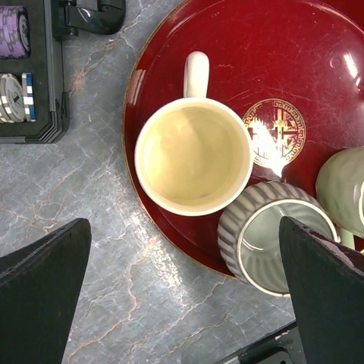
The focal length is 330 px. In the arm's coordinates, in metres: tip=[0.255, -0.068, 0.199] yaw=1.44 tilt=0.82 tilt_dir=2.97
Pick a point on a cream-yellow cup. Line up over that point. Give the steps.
Cream-yellow cup: at (193, 156)
Going straight down, the gripper lands at: (176, 189)
Offset right in the picture: about 0.018 m
Offset up in the picture: about 0.034 m
Picture right, in the arm's axes = (cos(yaw), sin(yaw)) = (cos(1.44), sin(1.44)) = (0.130, 0.991)
Picture up, in the arm's axes = (-sin(yaw), cos(yaw)) = (-0.991, 0.130)
Move = offset right * picture right + offset up * picture up = 0.018 * (0.130, 0.991) + 0.034 * (-0.991, 0.130) = (-0.031, 0.022) m
Target = tip + move = (0.255, -0.068) + (-0.031, 0.022) = (0.224, -0.046) m
Length of the move = sqrt((-0.031)^2 + 0.022^2) = 0.038 m
Already lined up (within 0.02 m)? 0.038 >= 0.02, so no
